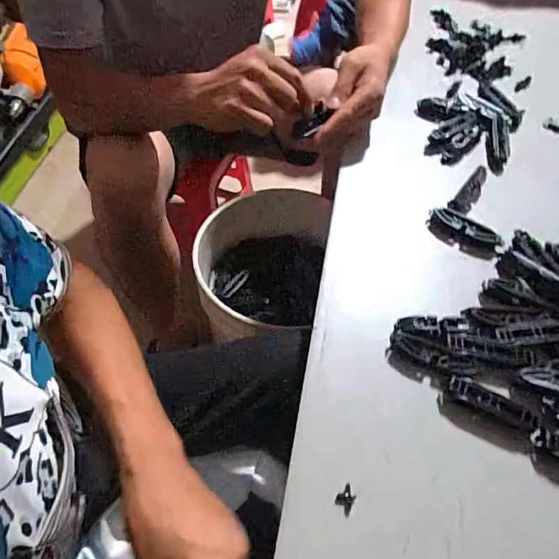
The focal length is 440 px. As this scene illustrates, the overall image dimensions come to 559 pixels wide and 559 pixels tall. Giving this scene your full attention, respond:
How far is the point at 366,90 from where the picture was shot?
543mm

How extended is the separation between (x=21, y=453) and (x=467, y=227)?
0.457m

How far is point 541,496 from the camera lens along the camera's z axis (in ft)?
1.135

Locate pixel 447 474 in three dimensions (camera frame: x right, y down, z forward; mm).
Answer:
(135, 158, 352)

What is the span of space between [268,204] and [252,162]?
536mm

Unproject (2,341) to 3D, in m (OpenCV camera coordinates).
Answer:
(-0.144, 0.032, 0.220)

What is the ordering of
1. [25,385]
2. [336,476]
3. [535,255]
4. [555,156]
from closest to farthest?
[25,385] < [336,476] < [535,255] < [555,156]

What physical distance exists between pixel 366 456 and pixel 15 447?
0.255 meters

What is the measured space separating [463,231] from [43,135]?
1269 mm

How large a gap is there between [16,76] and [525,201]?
132.7 centimetres

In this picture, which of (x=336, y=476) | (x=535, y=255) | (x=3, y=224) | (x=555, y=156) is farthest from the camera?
(x=555, y=156)

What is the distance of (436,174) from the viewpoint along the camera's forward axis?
56.5cm

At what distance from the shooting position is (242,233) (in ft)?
2.782

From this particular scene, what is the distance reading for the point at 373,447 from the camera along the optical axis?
0.358 m

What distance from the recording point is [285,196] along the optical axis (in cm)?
82.5

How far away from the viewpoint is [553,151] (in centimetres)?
59.2

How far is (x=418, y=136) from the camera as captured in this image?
59.6 centimetres

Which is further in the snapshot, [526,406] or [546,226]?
[546,226]

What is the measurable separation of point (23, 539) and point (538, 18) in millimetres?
1013

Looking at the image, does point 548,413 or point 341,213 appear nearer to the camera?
point 548,413

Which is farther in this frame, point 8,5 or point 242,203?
point 8,5

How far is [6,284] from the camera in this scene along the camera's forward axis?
0.266 m

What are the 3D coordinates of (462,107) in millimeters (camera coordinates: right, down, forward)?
(249, -235, 614)
